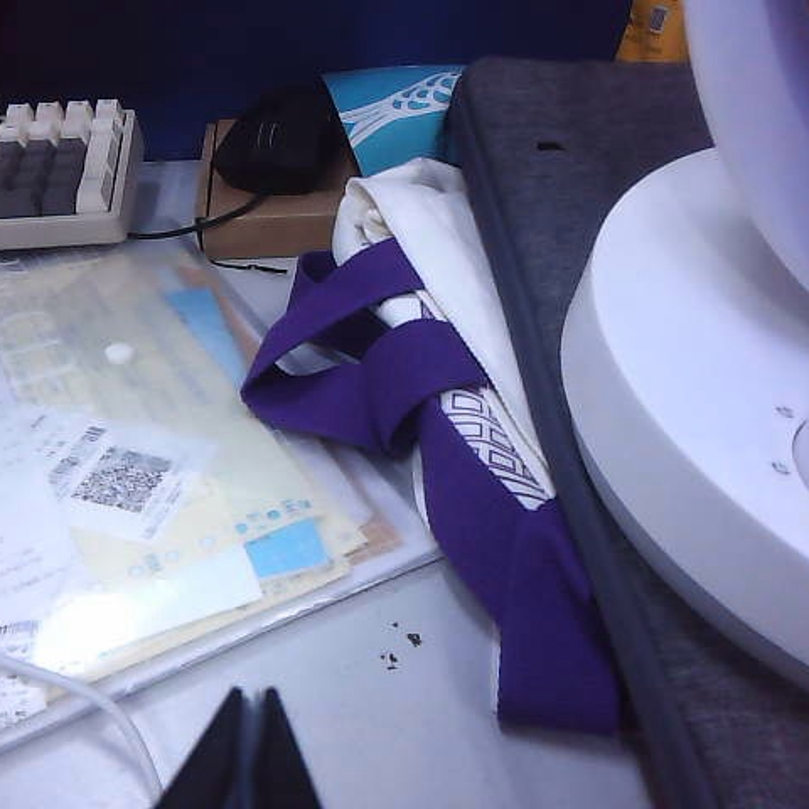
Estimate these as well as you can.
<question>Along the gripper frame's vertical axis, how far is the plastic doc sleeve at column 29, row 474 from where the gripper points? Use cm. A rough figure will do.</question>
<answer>Down: 10 cm</answer>
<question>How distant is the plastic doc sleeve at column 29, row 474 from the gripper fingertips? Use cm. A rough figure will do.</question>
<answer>Approximately 23 cm</answer>
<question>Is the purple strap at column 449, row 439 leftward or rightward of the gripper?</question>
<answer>Right</answer>
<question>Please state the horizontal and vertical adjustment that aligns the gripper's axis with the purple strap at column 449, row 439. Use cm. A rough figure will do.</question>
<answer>Right: 5 cm, down: 7 cm</answer>
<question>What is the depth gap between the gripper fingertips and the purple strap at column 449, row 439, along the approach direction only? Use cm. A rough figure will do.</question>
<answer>Approximately 16 cm</answer>
